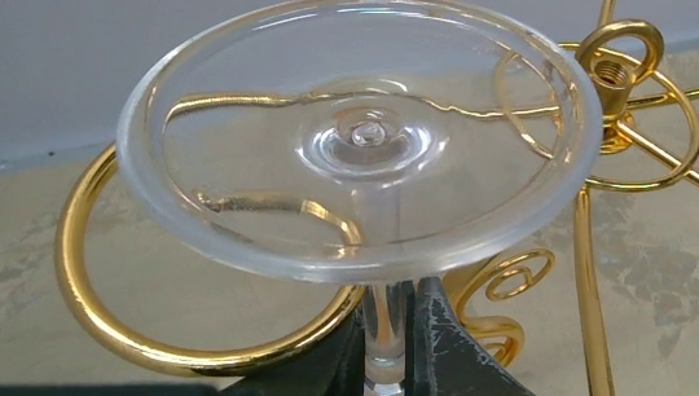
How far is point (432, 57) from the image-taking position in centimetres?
14.8

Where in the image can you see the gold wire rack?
(615, 75)

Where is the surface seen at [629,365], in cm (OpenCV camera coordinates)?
(22.6, 13.6, 42.0)

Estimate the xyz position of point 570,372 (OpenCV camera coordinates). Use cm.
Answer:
(17.4, 13.8, 41.8)

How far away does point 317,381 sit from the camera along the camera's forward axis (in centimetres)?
8.6

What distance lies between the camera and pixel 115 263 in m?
0.48

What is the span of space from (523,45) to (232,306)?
36.4 cm

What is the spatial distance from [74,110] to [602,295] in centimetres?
50.2

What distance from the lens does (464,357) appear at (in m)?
0.09

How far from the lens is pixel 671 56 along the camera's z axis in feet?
2.17

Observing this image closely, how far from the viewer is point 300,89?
14.5 cm

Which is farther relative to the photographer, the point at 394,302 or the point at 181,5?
the point at 181,5

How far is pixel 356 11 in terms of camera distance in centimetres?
15.6

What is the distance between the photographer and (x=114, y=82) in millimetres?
531

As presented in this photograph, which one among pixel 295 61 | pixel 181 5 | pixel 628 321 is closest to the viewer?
pixel 295 61

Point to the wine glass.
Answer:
(356, 146)

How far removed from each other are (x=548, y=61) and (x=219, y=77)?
3.31 inches

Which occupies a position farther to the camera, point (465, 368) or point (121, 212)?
point (121, 212)

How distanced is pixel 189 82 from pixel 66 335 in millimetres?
369
